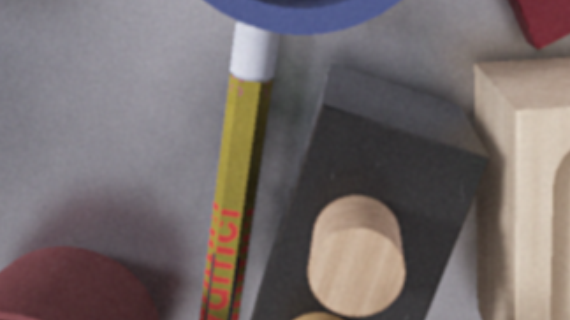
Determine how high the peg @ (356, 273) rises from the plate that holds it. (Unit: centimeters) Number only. 1.8
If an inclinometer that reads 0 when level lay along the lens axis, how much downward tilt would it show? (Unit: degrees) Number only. 73
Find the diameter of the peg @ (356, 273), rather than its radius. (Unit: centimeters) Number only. 1.7
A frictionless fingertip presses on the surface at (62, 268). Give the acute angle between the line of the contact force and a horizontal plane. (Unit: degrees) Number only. 4
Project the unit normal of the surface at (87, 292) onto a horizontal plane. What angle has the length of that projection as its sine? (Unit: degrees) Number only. 87
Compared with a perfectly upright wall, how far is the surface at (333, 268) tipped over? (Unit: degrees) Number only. 90
